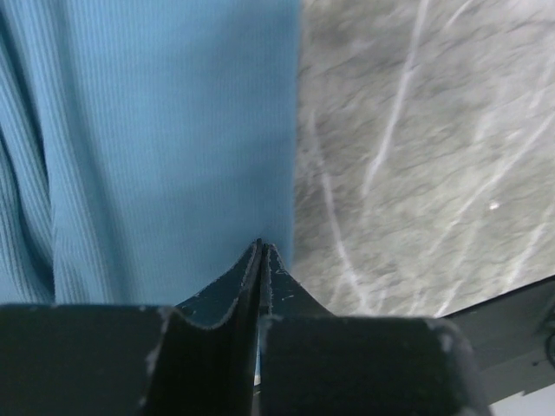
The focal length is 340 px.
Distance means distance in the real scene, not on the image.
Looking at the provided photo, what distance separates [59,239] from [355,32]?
0.456ft

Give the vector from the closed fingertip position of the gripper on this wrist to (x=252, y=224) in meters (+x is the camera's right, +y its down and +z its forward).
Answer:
(-0.005, -0.011, 0.003)

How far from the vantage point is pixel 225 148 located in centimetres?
13.4

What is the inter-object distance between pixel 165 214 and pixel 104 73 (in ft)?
0.18

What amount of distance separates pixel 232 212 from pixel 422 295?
13.1 cm

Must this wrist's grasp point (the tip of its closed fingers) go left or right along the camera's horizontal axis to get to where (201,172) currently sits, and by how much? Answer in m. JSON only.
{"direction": "left", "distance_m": 0.024}

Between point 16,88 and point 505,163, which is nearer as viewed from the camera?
point 16,88

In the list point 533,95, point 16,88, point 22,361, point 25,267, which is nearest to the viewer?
point 22,361

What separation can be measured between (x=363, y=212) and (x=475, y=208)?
69 millimetres

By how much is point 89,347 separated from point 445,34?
0.16 metres

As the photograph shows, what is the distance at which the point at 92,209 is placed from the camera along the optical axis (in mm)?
129

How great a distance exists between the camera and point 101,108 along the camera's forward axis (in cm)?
11.8

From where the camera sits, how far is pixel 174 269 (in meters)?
0.15

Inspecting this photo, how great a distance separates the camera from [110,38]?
10.9cm

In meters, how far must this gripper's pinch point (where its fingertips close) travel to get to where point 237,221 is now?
0.02

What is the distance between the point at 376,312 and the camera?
0.654ft

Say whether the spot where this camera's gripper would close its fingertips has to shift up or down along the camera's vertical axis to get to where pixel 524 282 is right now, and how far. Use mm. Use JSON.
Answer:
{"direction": "down", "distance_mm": 31}

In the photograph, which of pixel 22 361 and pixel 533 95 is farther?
pixel 533 95

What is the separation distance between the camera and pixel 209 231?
148mm

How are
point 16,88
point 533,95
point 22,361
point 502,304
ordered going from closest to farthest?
point 22,361 < point 16,88 < point 533,95 < point 502,304

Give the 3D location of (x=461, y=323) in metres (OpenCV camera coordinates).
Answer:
(0.124, 0.076, 0.224)

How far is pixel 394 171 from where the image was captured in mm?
161

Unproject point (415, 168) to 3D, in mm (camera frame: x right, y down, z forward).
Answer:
(67, -20, 163)

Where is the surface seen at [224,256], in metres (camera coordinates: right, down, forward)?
(-0.024, 0.021, 0.155)

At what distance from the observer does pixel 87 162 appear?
0.403 feet

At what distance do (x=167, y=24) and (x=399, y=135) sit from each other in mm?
104
